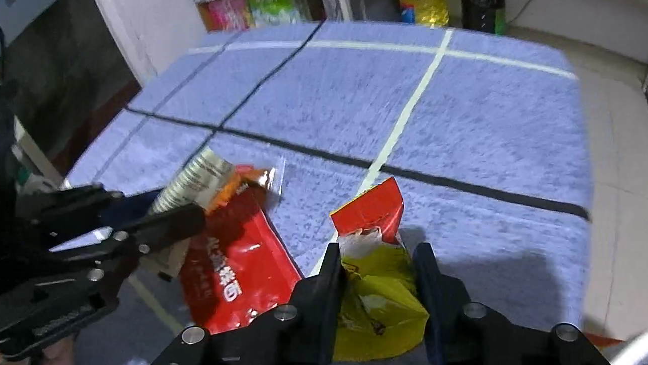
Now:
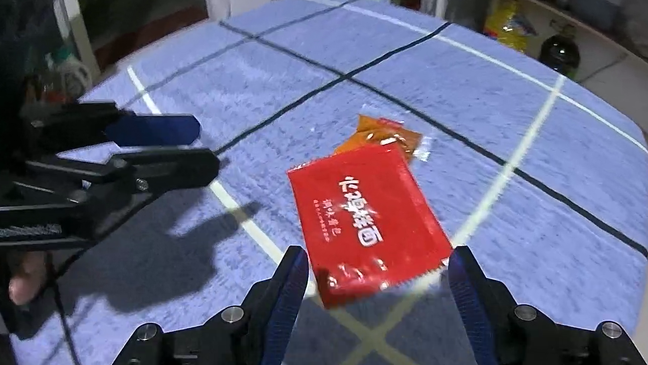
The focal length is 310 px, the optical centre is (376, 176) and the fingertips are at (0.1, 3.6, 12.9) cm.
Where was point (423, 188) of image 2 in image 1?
[279, 226]
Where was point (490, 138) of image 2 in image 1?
[354, 140]
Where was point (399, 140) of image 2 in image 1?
[252, 184]
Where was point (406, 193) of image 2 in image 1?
[259, 238]
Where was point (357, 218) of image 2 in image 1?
[223, 276]
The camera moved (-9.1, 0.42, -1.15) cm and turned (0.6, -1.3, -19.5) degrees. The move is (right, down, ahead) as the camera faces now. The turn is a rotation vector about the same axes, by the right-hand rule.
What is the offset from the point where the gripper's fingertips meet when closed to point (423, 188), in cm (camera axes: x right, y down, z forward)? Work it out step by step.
In image 1: (279, 226)
Lens distortion: small
Corrected for the turn = (279, 226) rotated by (-0.6, 1.3, 19.5) degrees = (275, 195)
Parallax in x = 275 - 423 = -148 px
Pixels from centre = 275 - 376 = -101 px
Depth = (focal length · move right - pixels from centre · move ahead) / parallax = (310 · (-9.1) - (-101) · (-1.15)) / (-148) = (-2821 - 116.15) / (-148) = -2937.15 / (-148) = 19.8 cm
Right of the camera = (x - centre x) · depth / focal length = (423 - 376) · 19.8 / 310 = 3.0 cm
Down from the camera = (y - centre y) · depth / focal length = (188 - 176) · 19.8 / 310 = 0.8 cm
Offset = (right, down, depth) - fingertips = (3.0, 0.8, 19.8) - (0.1, 3.6, 12.9) = (2.9, -2.8, 6.9) cm
Would the fingertips close on that exact spot? no
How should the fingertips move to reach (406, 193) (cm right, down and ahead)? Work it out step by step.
In image 1: (259, 238)
Lens distortion: small
Corrected for the turn = (259, 238) rotated by (-0.6, 1.3, 19.5) degrees = (252, 200)
Parallax in x = 252 - 406 = -154 px
Pixels from centre = 252 - 376 = -124 px
Depth = (focal length · move right - pixels from centre · move ahead) / parallax = (310 · (-9.1) - (-124) · (-1.15)) / (-154) = (-2821 - 142.6) / (-154) = -2963.6 / (-154) = 19.2 cm
Right of the camera = (x - centre x) · depth / focal length = (406 - 376) · 19.2 / 310 = 1.9 cm
Down from the camera = (y - centre y) · depth / focal length = (193 - 176) · 19.2 / 310 = 1.1 cm
Offset = (right, down, depth) - fingertips = (1.9, 1.1, 19.2) - (0.1, 3.6, 12.9) = (1.8, -2.5, 6.3) cm
Would the fingertips close on that exact spot? no
